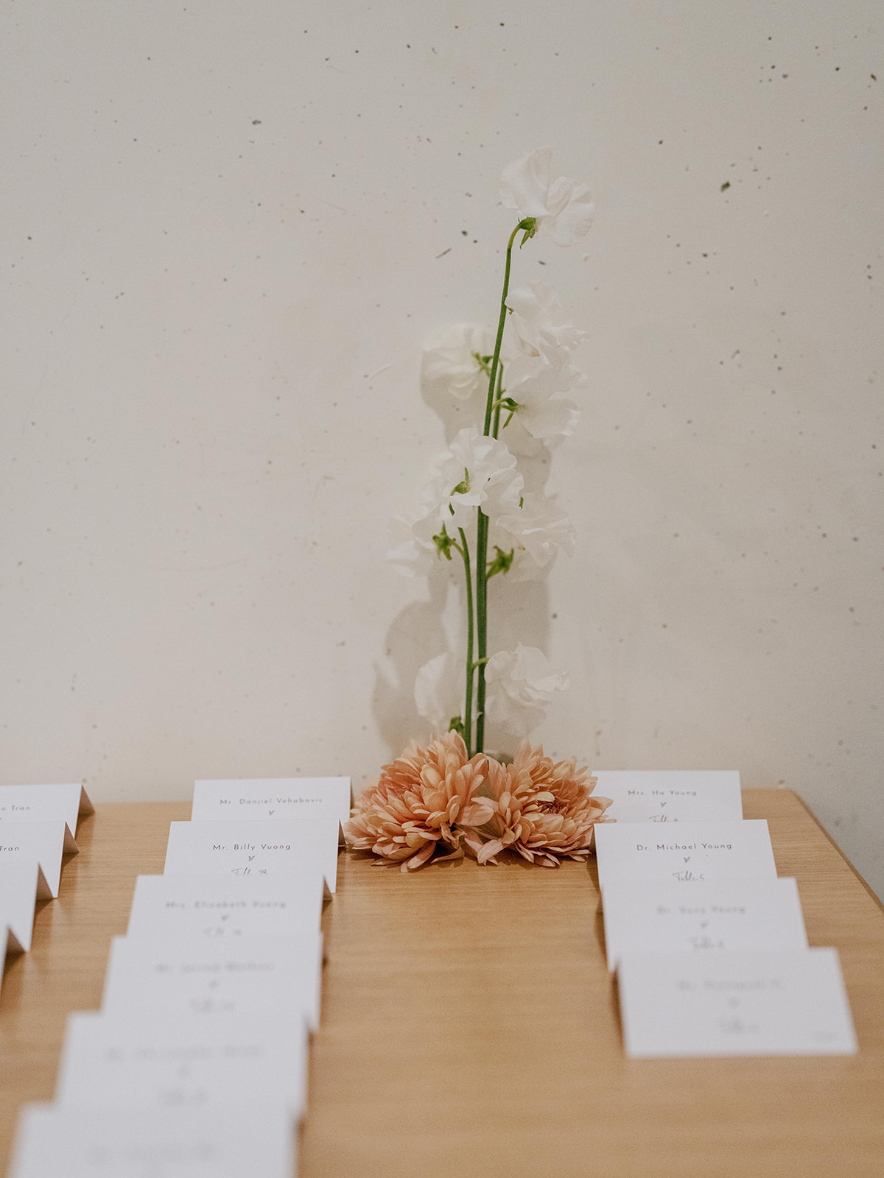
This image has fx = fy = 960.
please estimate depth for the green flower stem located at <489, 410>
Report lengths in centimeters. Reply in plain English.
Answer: Roughly 52.3 centimeters from the viewpoint.
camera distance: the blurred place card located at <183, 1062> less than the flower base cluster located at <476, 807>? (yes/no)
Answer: yes
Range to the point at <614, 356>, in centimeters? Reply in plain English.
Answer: The camera is 58.4 centimeters from the point at <614, 356>.
